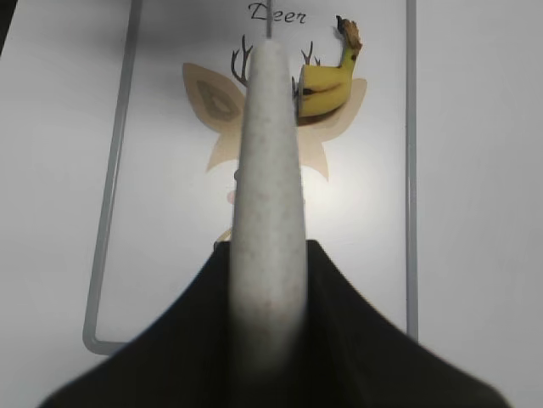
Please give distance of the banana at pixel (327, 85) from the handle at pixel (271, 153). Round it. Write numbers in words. Twenty-two centimetres
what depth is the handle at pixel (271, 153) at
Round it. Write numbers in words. Ten centimetres
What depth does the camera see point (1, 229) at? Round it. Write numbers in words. Thirty centimetres
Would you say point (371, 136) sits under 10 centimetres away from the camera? No
